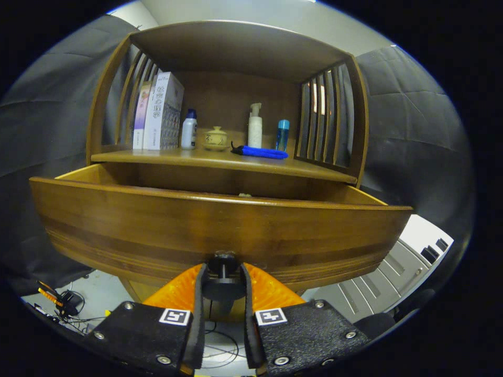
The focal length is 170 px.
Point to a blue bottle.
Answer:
(282,135)

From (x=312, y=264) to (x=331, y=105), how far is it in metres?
0.461

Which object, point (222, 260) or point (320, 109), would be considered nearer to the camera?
point (222, 260)

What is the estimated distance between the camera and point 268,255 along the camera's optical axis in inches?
6.03

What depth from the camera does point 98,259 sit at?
0.127 meters

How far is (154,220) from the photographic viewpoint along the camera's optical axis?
0.126 m

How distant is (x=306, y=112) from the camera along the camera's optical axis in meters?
0.551

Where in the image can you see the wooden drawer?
(218, 225)

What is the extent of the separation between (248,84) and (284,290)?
0.677m

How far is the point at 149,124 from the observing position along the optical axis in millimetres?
333

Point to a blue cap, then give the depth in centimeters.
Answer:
[192, 114], 41.9 centimeters

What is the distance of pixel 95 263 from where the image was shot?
0.416ft

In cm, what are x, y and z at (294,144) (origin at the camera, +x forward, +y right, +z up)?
(62.5, 16.7, 19.0)

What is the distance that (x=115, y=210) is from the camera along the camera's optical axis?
117 mm

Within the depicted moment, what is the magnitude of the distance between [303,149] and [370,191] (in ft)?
2.203

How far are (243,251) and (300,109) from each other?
618mm

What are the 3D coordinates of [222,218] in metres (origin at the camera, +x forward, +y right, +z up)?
(0.135, -0.023, -0.028)

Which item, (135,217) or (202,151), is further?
(202,151)

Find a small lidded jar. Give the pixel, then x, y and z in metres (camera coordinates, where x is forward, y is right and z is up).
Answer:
(216, 139), at (0.458, -0.094, 0.159)

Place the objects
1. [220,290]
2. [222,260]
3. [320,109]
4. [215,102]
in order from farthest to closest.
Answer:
[215,102], [320,109], [222,260], [220,290]

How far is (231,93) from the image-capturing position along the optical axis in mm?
528

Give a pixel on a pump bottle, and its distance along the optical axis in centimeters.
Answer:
[254, 127], 50.3 centimeters
